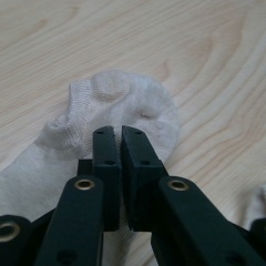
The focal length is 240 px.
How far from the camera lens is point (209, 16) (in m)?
0.23

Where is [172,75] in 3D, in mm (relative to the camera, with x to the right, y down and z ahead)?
(28, -42, 184)

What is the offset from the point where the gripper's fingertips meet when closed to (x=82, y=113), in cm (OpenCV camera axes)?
(-1.6, -1.7, 0.4)

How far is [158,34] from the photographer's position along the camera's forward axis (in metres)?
0.21

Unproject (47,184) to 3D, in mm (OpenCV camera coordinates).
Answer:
(-40, 24, 108)

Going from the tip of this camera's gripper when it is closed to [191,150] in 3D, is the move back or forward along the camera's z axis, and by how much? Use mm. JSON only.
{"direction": "forward", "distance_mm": 40}

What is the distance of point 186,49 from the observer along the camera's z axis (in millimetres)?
202

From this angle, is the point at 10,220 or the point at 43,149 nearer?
the point at 10,220

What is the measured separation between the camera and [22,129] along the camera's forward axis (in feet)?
0.46

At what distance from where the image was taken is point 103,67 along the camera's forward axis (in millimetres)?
178

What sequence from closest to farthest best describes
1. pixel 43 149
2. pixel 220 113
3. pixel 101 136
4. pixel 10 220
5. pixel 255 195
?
pixel 10 220 < pixel 101 136 < pixel 43 149 < pixel 255 195 < pixel 220 113

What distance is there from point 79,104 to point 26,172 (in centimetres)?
4.3

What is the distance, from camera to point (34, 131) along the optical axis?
5.60 inches

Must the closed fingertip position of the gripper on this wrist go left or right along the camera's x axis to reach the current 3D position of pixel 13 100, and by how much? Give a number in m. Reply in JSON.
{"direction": "left", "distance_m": 0.070}

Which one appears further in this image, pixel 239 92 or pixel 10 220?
pixel 239 92

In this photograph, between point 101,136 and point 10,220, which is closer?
point 10,220

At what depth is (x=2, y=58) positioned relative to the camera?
0.17 meters

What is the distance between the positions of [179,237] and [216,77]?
155mm

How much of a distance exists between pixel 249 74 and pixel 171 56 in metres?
0.06

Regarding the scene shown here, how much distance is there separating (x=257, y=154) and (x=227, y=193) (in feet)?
0.11

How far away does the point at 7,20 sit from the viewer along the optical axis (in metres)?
0.19

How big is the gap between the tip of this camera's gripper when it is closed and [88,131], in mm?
15

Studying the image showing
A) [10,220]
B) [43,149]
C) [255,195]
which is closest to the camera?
[10,220]

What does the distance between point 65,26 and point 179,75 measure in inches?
4.03

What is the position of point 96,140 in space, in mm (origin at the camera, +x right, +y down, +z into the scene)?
(-14, 3, 93)

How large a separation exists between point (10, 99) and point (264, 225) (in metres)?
0.15

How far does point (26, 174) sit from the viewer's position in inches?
4.32
